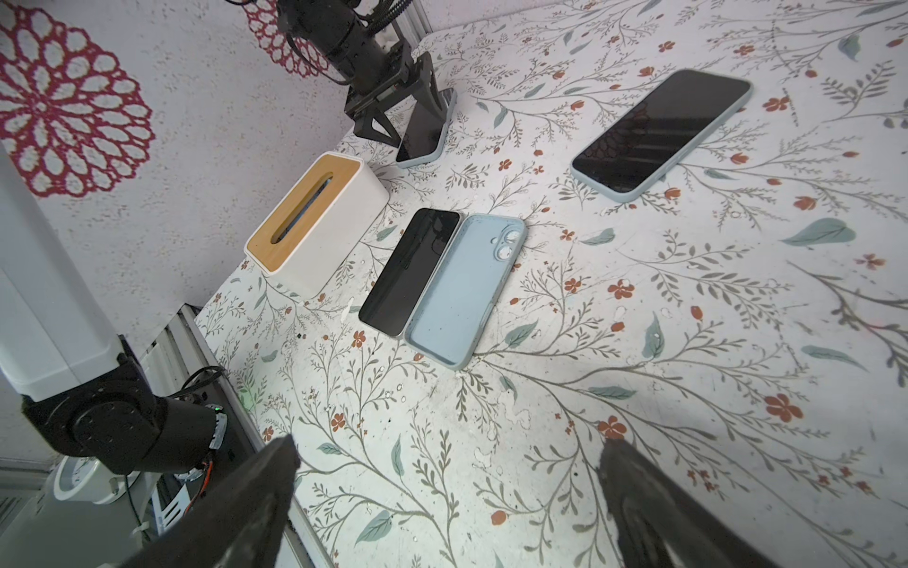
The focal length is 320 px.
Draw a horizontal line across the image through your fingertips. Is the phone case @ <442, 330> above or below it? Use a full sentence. The phone case @ <442, 330> appears above the fingertips in the image.
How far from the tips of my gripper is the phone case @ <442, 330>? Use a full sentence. From the end effector fingertips to the phone case @ <442, 330> it is 206mm.
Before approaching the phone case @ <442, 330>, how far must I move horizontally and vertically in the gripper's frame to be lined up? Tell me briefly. It's 9mm left and 87mm down.
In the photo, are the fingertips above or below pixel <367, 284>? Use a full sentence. The fingertips appear below pixel <367, 284> in the photo.
